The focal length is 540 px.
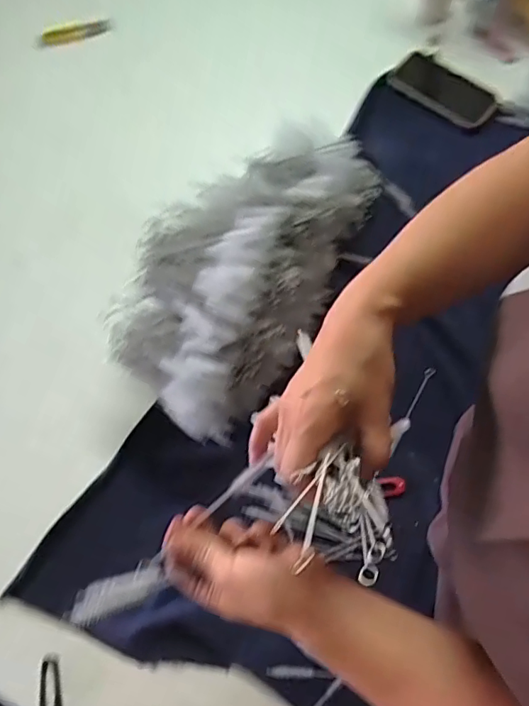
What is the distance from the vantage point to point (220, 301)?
612 millimetres

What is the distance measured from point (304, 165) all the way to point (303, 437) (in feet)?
1.798

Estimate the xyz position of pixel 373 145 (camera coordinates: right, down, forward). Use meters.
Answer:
(0.180, -0.303, 0.888)

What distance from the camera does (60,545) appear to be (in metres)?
0.698

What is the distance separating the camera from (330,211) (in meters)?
0.694

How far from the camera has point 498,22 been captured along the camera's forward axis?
2.951 ft

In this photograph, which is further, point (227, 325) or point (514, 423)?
point (227, 325)

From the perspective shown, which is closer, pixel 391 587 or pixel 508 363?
pixel 508 363

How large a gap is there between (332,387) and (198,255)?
37.6 cm

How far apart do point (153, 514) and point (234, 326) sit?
0.934 feet

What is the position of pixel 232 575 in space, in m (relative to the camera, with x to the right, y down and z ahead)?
(-0.020, 0.154, 0.347)

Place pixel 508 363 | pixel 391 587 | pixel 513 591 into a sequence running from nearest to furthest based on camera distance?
1. pixel 513 591
2. pixel 508 363
3. pixel 391 587

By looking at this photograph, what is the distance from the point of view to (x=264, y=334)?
2.103 ft

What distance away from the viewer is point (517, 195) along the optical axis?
35.3cm

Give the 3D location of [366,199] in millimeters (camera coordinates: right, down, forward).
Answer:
(154, -203, 798)

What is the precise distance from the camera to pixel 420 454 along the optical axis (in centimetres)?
67.0

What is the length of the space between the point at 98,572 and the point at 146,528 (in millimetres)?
79

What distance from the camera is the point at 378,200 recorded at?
81.2 centimetres

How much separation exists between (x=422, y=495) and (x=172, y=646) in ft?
1.179

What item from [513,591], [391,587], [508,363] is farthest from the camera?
[391,587]

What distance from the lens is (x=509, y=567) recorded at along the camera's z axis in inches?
9.56

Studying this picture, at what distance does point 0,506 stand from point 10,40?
791 millimetres
